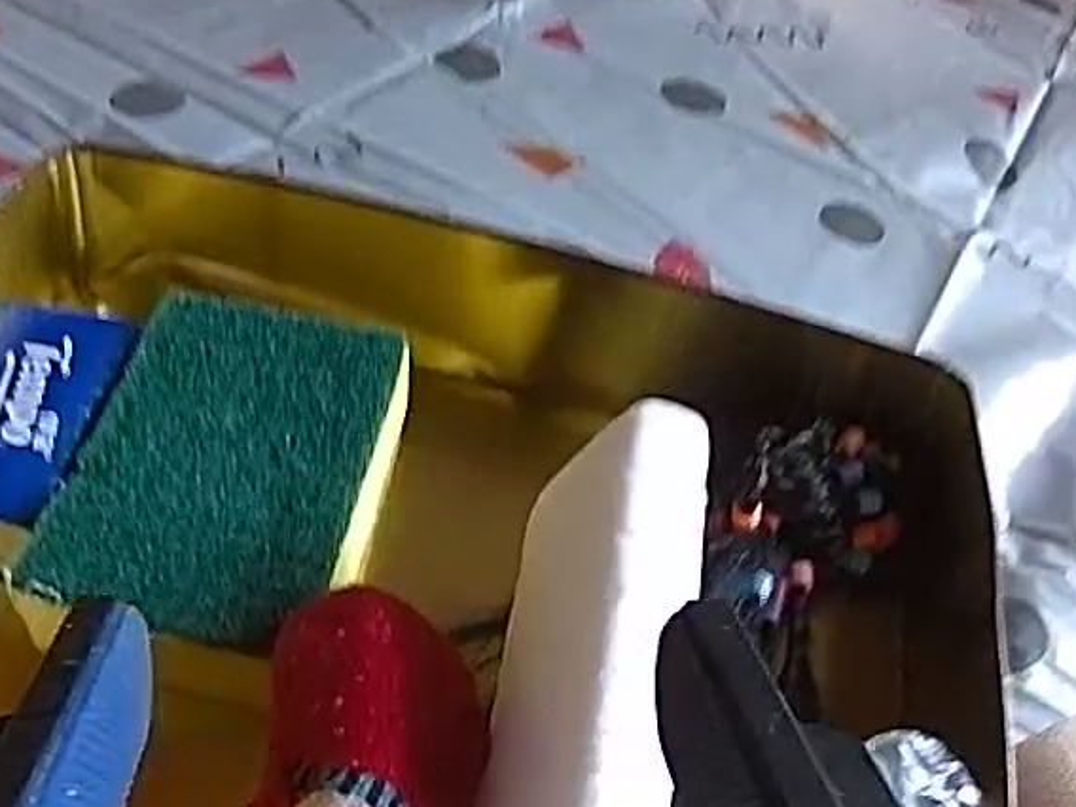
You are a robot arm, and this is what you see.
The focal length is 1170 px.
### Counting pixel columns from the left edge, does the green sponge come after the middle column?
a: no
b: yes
a

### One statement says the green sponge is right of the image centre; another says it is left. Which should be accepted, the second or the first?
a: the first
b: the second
b

